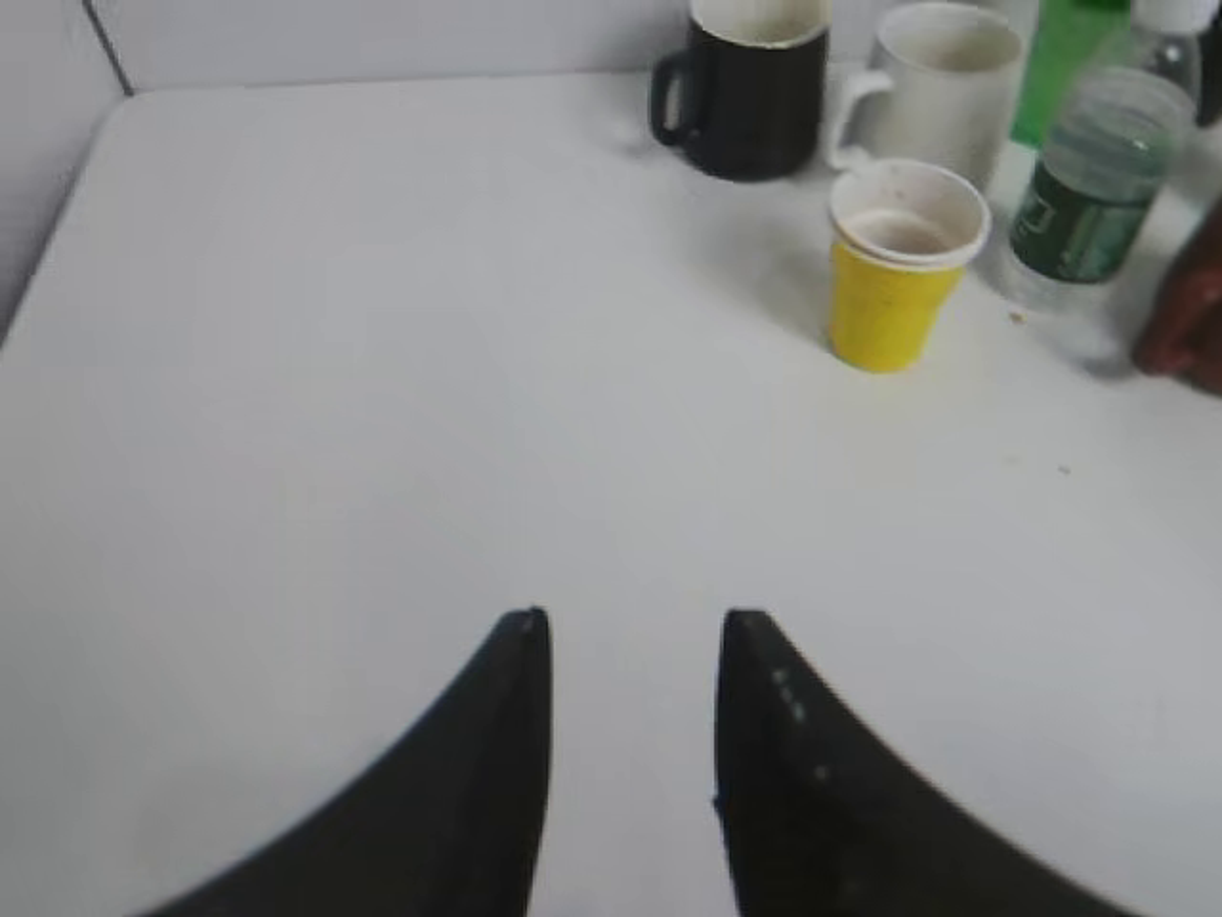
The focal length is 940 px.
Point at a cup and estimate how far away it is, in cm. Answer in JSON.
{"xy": [909, 220], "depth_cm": 47.3}
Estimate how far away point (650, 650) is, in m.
0.38
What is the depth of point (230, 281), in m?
0.52
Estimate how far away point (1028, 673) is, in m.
0.37
